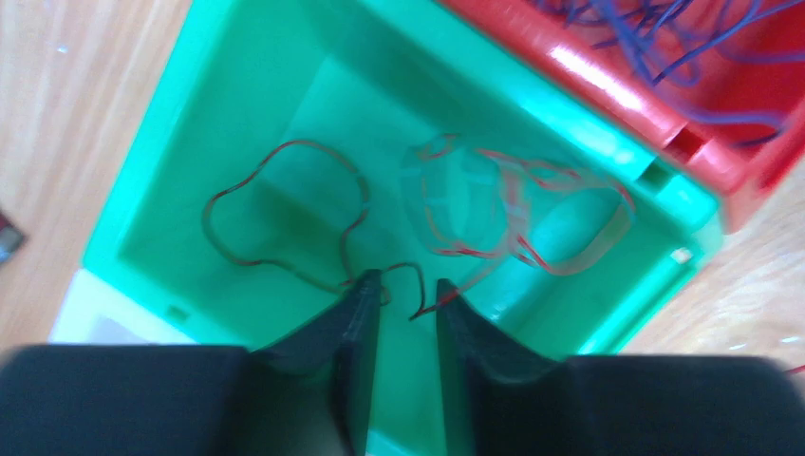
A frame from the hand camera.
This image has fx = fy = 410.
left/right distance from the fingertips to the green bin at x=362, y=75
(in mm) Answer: 21 left
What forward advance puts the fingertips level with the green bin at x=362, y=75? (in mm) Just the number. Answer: 83
